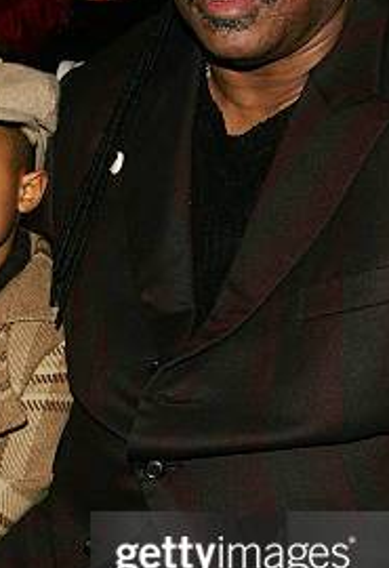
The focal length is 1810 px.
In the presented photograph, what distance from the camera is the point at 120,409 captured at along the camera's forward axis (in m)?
2.35

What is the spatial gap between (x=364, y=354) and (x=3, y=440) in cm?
62

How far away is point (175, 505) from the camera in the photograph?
7.50 feet

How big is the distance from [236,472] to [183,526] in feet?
0.35

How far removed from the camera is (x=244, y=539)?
7.50 feet

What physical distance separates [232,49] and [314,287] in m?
0.33

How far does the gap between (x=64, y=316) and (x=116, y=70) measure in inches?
14.6

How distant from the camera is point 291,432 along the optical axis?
7.25ft

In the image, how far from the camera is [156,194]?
242 centimetres

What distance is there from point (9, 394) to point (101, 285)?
222mm

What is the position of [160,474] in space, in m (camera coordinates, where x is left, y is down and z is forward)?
(0.04, 0.24, 2.29)

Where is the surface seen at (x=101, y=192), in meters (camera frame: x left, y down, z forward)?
(0.13, -0.13, 2.55)

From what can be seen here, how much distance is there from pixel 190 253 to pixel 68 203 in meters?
0.32

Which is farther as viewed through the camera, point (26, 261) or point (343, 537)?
point (26, 261)

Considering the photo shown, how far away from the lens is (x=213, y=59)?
242cm

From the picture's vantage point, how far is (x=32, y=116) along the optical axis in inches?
102

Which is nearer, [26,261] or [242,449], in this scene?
[242,449]

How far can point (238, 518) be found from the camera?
2273 mm

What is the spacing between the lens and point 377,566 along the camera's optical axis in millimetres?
2249

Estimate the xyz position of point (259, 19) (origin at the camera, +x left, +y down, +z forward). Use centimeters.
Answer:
(-8, -33, 230)
